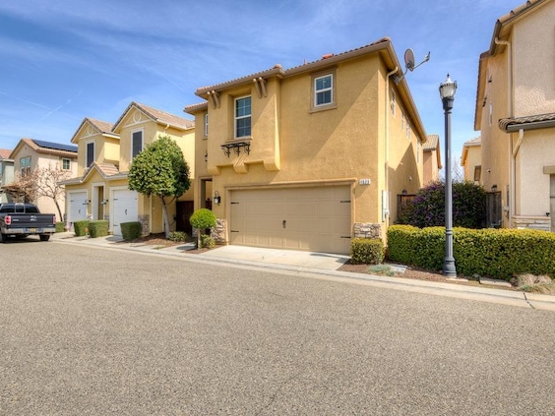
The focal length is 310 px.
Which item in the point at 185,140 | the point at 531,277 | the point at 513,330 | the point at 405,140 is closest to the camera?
the point at 513,330

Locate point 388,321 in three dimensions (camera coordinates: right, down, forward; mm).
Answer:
(1748, 1788, 4932)

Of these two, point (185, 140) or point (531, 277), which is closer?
point (531, 277)

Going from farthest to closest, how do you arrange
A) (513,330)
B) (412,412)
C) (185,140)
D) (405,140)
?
1. (185,140)
2. (405,140)
3. (513,330)
4. (412,412)

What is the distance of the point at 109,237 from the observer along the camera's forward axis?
17410 mm

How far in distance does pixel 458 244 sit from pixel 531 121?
3.67m

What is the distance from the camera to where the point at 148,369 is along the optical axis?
10.9 feet

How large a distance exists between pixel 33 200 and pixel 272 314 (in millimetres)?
29824

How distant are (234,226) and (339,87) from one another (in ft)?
22.7

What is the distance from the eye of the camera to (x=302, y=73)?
1169 centimetres

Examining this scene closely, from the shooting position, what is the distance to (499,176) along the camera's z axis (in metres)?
10.8

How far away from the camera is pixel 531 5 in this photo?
334 inches

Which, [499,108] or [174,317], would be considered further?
[499,108]

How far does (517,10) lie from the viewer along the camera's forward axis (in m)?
8.63

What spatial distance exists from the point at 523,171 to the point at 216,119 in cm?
1087

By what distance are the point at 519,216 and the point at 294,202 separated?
679cm

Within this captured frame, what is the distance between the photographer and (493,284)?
724 centimetres

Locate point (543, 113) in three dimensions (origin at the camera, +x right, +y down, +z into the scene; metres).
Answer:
(7.15, -2.54, 8.45)

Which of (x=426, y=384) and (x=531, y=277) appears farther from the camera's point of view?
(x=531, y=277)

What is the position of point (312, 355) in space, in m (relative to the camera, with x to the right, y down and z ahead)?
(0.42, 1.77, 3.73)

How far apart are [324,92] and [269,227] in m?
5.53

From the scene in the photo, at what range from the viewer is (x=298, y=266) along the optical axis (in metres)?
9.43

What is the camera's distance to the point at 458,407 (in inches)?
109
